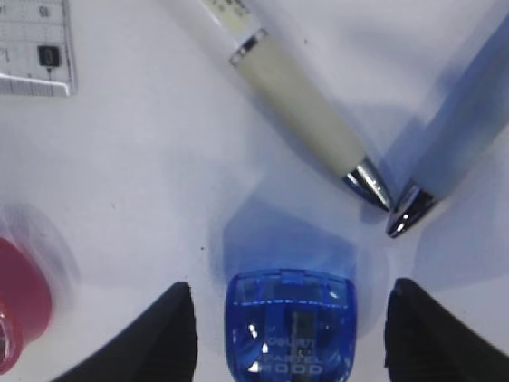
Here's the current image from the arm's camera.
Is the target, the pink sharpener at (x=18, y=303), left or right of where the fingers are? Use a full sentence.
Aligning the TCP with the pink sharpener at (x=18, y=303) requires a shift to the left.
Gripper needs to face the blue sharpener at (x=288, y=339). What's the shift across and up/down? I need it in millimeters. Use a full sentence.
The in-plane displacement between the gripper axis and the blue sharpener at (x=288, y=339) amounts to 0 millimeters right and 11 millimeters down.
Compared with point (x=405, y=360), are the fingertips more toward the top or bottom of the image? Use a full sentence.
The fingertips are nearer the top of the image than point (x=405, y=360).
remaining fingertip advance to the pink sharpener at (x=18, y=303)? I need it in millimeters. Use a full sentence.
The remaining forward travel before the fingers are even with the pink sharpener at (x=18, y=303) is 6 millimeters.
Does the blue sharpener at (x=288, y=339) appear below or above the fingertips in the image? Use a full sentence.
The blue sharpener at (x=288, y=339) appears below the fingertips in the image.
